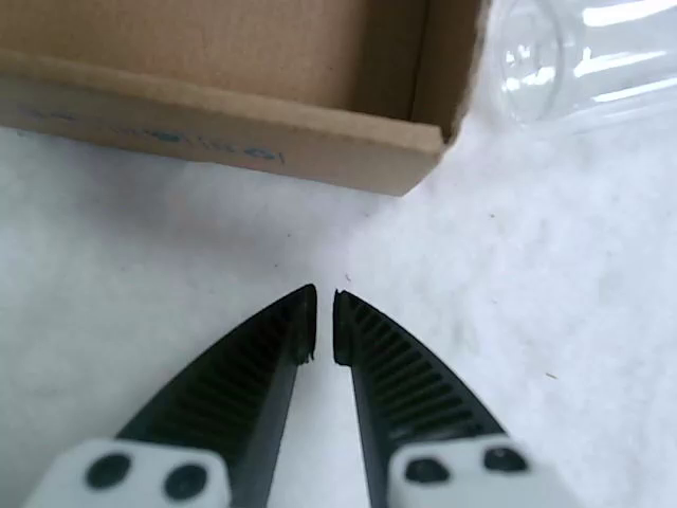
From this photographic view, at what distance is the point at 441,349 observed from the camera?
164mm

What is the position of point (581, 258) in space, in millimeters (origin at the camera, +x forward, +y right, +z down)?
(167, 81, 2)

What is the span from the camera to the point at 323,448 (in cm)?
16.3

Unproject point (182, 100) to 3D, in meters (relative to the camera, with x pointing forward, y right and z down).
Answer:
(0.097, -0.034, -0.031)

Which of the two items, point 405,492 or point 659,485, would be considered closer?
point 405,492

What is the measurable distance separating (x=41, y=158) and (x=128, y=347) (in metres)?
0.070

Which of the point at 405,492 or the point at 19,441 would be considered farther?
the point at 19,441

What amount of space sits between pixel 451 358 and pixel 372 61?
10.4 centimetres

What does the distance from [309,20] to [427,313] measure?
107mm

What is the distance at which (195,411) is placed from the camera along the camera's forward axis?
0.092 metres

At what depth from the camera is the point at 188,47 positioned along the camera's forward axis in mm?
159

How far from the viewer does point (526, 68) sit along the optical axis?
0.162m

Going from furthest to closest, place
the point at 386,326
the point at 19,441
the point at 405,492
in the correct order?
the point at 19,441
the point at 386,326
the point at 405,492

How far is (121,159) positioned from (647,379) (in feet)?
0.644

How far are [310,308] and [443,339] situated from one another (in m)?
0.054

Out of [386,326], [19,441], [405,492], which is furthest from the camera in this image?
[19,441]

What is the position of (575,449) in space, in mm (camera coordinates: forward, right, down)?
(164, 78, 67)

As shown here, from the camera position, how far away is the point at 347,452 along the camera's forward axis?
163 mm

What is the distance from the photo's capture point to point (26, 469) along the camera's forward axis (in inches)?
6.10

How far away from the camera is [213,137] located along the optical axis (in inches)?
4.79

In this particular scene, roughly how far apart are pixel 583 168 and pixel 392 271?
0.077 m

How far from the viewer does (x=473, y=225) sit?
0.166 m

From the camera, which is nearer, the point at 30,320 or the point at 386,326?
the point at 386,326
